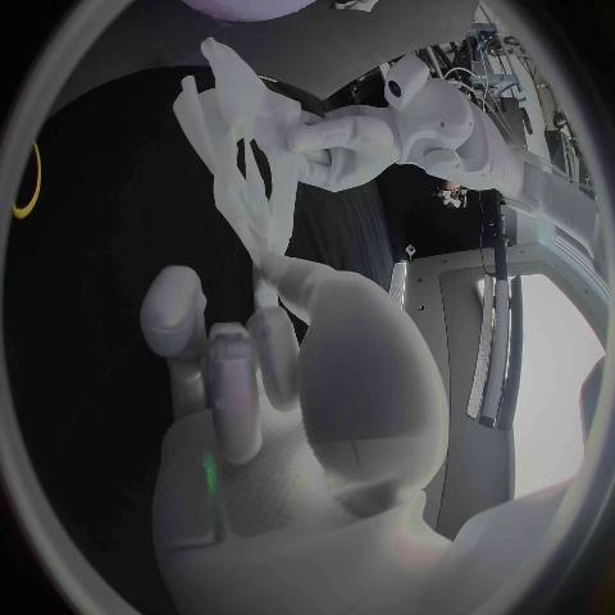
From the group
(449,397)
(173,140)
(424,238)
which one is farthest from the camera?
(424,238)

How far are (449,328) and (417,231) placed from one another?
152.9cm

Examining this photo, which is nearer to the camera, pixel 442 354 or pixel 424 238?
pixel 442 354

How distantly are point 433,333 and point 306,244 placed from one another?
4.845 feet

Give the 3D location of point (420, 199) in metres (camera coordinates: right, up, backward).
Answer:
(1.767, 1.286, -2.029)

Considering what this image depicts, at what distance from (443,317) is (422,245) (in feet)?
4.369

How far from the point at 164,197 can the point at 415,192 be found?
113.26 inches

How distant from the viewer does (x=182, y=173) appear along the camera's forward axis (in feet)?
1.323

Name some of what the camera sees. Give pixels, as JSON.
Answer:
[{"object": "mask", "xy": [240, 165]}]

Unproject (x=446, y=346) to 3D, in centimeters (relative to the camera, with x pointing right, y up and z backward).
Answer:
(133.5, -29.5, -125.6)

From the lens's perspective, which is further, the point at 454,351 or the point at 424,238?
the point at 424,238

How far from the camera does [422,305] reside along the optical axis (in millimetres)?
1765

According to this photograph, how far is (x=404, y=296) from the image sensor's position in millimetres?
2028

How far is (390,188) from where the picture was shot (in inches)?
87.66

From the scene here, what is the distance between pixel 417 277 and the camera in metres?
2.177

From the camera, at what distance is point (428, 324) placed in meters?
1.536

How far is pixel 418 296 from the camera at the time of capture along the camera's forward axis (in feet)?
6.224

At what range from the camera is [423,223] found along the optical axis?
219.1 centimetres
